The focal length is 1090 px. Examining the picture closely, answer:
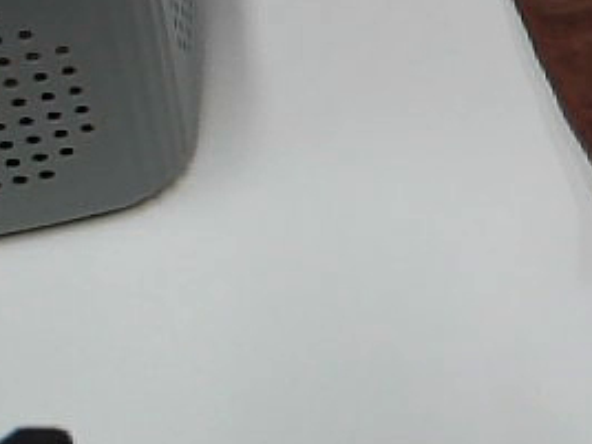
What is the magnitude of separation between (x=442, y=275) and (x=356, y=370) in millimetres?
58

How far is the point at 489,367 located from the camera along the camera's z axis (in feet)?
1.38

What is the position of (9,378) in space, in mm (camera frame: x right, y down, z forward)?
(-109, 61, 436)

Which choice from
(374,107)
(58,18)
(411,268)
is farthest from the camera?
(374,107)

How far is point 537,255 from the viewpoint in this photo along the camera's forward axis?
0.45 m

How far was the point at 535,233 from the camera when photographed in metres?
0.46

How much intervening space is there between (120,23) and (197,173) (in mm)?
108

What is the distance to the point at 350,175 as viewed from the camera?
1.615 feet

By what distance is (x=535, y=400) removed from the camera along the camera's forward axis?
409mm

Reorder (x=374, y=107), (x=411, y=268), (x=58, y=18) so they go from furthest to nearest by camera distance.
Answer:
(x=374, y=107)
(x=411, y=268)
(x=58, y=18)

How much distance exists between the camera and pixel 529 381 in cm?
41.5

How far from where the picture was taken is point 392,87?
528 mm

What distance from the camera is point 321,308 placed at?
44.5cm

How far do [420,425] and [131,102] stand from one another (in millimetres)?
168

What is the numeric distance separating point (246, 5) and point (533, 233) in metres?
0.21

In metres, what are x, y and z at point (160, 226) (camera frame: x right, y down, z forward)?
(-0.058, 0.002, 0.480)

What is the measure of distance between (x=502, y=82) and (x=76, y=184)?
208mm

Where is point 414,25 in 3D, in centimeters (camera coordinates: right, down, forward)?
(6.1, -10.1, 55.7)

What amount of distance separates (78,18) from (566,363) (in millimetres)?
223

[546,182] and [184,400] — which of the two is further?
[546,182]

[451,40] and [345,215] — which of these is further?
[451,40]

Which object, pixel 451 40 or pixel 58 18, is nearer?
pixel 58 18

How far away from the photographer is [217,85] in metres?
0.54
